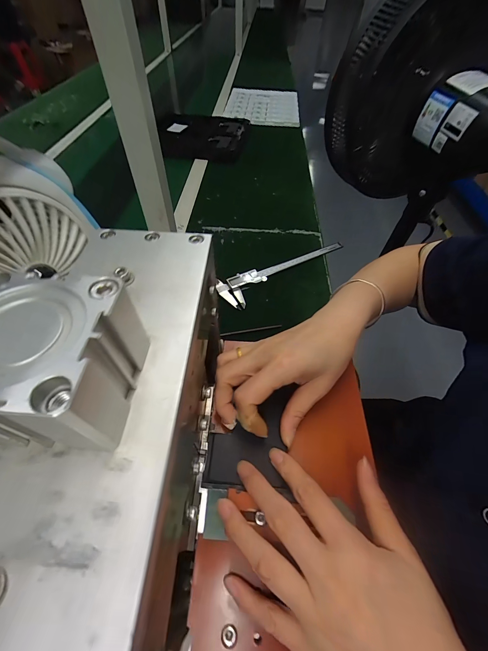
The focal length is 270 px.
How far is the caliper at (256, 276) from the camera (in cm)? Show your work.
Edge pixels: (215, 286), (341, 247)
True size: about 25.2 cm
Apparent size = sqrt((341 - 215)^2 + (286 - 247)^2) = 132 px
Depth = focal length * true size / apparent size = 270 * 25.2 / 132 = 51.5 cm
